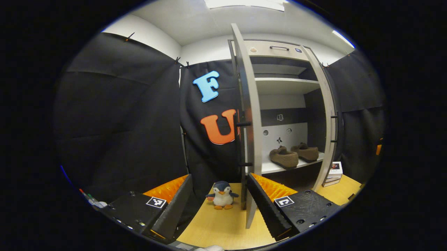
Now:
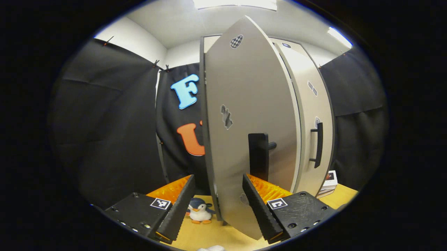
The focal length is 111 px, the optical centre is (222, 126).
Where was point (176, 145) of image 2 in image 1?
[199, 135]
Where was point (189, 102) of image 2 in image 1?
[211, 96]
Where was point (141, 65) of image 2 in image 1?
[164, 61]
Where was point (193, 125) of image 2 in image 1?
[215, 117]
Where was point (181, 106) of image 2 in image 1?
[203, 100]
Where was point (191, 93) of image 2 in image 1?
[212, 88]
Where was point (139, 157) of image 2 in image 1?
[165, 145]
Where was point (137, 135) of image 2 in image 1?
[164, 125]
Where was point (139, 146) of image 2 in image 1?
[165, 136]
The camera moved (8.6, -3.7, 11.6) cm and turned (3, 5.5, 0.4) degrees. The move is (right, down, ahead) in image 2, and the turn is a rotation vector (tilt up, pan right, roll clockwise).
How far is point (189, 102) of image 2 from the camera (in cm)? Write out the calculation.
Same point in image 1: (211, 96)
Lens distortion: too large to triangulate
Depth by eye ≈ 96.7 cm
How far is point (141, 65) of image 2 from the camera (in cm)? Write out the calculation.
Same point in image 1: (164, 61)
Lens distortion: too large to triangulate
Depth by eye ≈ 62.1 cm
